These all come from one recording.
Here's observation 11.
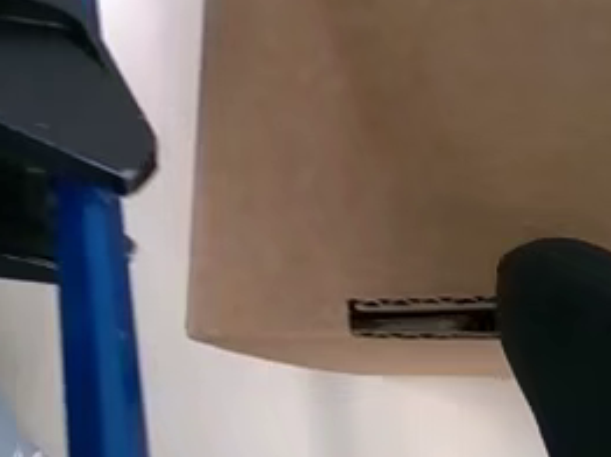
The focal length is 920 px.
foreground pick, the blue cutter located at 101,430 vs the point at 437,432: The blue cutter located at 101,430.
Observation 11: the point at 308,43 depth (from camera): 0.132 m.
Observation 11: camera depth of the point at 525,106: 0.113 m.
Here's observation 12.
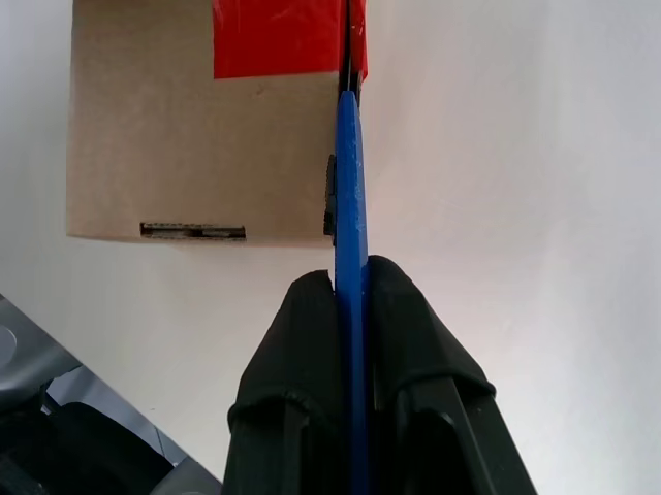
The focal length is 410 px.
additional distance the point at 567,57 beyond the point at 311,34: 0.064 m.
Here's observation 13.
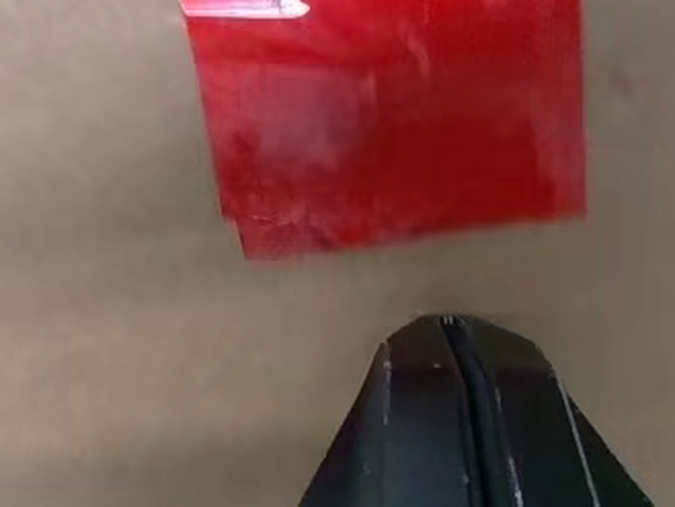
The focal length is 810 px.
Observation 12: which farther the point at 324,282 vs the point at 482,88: The point at 482,88.
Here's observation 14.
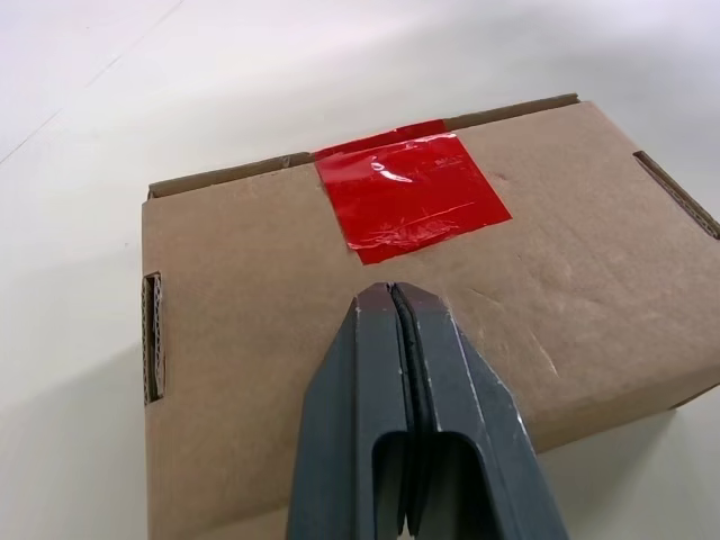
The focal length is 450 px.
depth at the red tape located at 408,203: 0.122 m.
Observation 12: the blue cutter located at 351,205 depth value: 0.090 m.
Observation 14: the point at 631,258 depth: 0.108 m.
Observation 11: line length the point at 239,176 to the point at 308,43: 0.021 m.
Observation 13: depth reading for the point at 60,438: 0.101 m.
